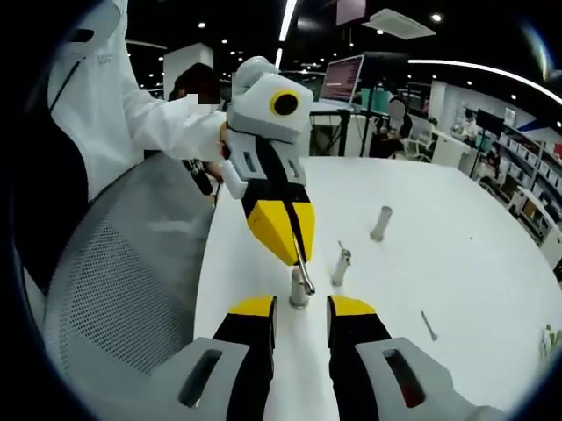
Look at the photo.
The image puts point x=159, y=227 at a depth of 24 cm.
The image puts point x=344, y=146 at a depth of 89 cm.
The image puts point x=309, y=306 at a depth of 21 cm.
The image puts point x=342, y=179 at a depth of 50 cm.
The image puts point x=176, y=249 at a depth of 26 cm.
The image puts point x=376, y=138 at a depth of 201 cm.
Point x=234, y=210 lies at roughly 37 cm from the camera.
Taking depth into account, point x=376, y=138 and point x=344, y=146 are 149 cm apart.
